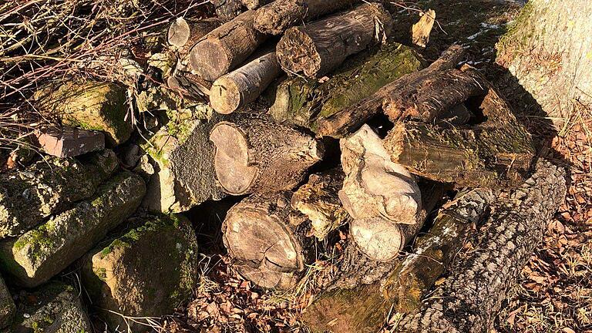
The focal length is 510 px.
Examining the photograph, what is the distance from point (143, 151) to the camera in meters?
4.08

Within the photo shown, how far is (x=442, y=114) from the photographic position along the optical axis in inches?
157

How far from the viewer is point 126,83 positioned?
12.7 ft

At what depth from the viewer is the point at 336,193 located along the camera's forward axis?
3871 millimetres

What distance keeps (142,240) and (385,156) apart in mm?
1952

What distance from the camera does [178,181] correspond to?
4.09m

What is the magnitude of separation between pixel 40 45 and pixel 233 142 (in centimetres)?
157

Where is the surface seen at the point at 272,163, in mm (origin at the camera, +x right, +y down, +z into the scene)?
(-179, -26, 3869)

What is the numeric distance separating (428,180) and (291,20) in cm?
166

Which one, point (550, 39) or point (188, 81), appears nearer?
point (188, 81)

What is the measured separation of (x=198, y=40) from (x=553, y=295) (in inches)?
134

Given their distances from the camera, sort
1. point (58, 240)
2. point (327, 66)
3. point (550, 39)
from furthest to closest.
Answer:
1. point (550, 39)
2. point (327, 66)
3. point (58, 240)

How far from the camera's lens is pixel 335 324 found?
3.54 metres

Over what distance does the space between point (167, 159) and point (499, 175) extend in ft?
8.60

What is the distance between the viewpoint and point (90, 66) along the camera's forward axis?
3885 mm

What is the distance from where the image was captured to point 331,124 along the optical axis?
360 cm

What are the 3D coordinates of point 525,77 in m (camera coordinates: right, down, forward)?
(2.39, -0.93, 5.29)

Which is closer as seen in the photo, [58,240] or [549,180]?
[58,240]

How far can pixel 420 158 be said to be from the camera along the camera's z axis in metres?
3.46

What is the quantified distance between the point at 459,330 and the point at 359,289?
73 centimetres

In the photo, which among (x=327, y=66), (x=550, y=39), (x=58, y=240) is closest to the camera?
(x=58, y=240)

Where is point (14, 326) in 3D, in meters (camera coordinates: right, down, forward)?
(-1.76, 1.00, 3.18)

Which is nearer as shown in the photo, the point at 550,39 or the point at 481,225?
the point at 481,225
